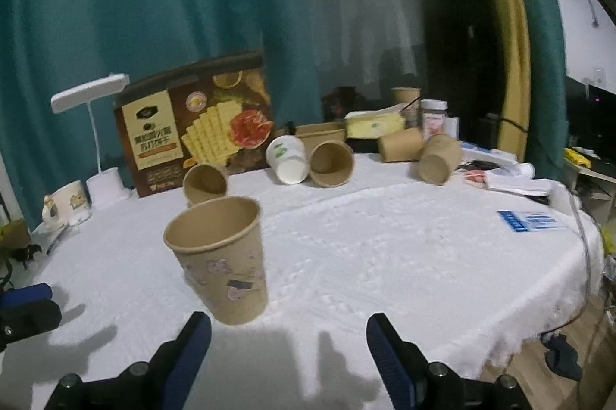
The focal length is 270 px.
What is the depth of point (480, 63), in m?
0.64
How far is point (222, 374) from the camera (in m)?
0.17
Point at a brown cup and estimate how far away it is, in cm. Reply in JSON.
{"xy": [210, 225], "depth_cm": 21.3}
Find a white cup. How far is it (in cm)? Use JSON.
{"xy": [286, 157], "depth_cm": 41.1}
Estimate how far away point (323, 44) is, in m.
0.74
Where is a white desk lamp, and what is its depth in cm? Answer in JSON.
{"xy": [107, 190], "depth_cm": 51.8}
